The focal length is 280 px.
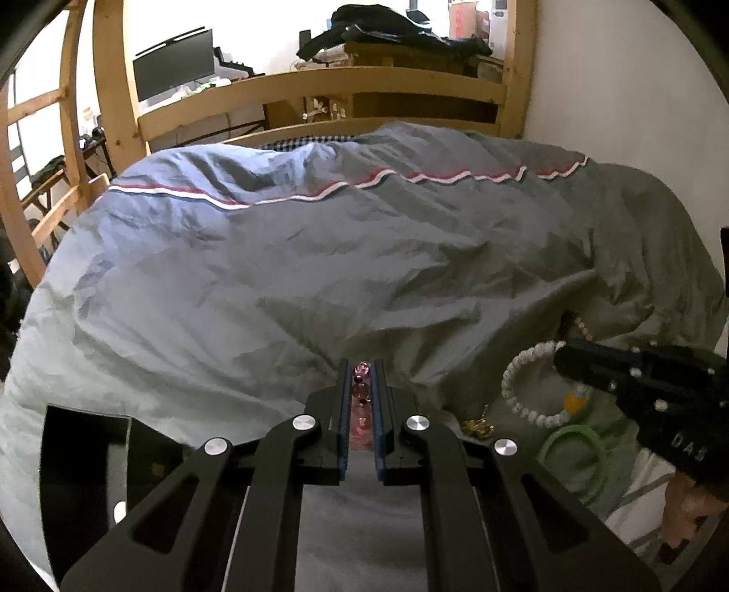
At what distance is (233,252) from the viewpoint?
0.294 m

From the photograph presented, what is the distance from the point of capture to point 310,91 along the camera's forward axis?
497 mm

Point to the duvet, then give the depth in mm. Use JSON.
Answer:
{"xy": [274, 273], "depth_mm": 264}

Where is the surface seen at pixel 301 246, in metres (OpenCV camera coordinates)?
(-0.064, -0.061, 0.289)

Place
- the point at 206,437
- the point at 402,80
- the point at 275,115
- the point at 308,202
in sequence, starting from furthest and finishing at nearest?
1. the point at 275,115
2. the point at 402,80
3. the point at 308,202
4. the point at 206,437

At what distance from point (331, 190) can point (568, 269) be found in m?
0.331

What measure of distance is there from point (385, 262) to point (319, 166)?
0.246 meters

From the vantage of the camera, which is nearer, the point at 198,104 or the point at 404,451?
the point at 404,451

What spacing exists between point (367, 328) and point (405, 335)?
1.19 inches

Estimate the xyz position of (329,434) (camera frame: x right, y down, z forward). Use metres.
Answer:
(-0.010, 0.039, 0.077)

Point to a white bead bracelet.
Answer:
(524, 392)

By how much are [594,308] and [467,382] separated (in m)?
0.202

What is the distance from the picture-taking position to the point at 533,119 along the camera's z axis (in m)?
0.632

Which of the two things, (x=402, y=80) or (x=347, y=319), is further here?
(x=402, y=80)

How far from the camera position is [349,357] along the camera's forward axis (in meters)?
0.213

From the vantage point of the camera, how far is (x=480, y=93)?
0.585 meters

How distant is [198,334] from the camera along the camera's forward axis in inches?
8.48

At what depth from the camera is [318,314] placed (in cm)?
22.1

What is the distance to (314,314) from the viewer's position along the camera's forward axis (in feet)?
0.726
